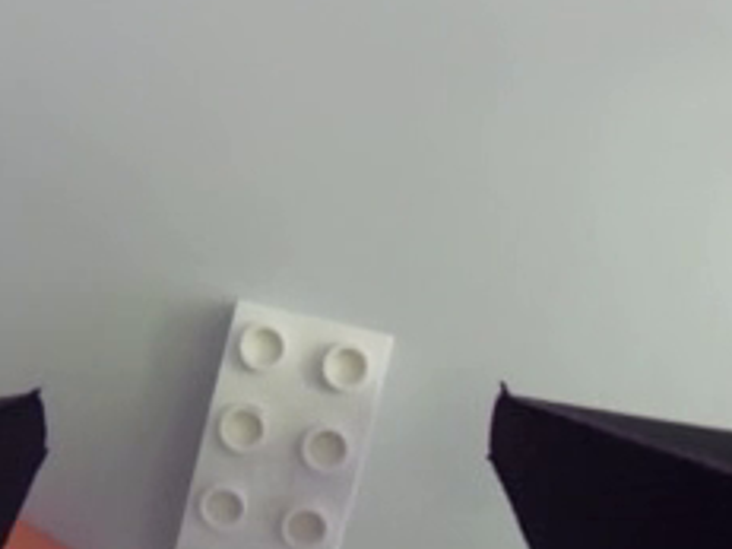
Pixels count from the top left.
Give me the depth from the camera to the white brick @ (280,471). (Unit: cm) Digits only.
14.3
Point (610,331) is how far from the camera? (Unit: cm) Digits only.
16.0
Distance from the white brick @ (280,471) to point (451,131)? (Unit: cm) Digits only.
8.3
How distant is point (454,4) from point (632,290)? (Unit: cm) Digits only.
7.9
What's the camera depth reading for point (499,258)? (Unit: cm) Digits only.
16.0
